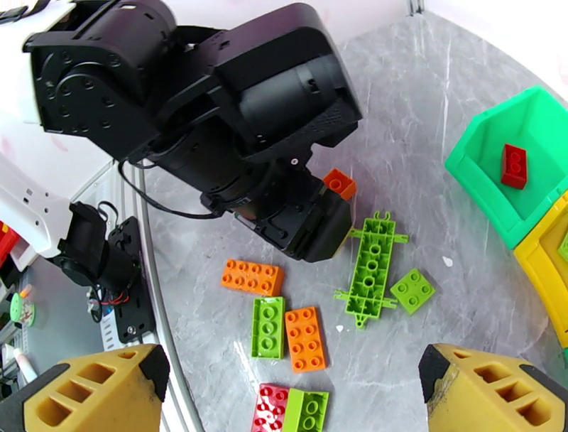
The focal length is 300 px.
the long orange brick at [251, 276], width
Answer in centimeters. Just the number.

3.2

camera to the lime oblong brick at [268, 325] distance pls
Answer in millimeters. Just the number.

290

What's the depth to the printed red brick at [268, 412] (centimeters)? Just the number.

23.3

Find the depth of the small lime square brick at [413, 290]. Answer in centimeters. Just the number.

24.9

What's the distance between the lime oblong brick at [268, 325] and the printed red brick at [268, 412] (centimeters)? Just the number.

9.2

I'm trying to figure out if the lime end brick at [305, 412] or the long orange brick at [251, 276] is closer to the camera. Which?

lime end brick

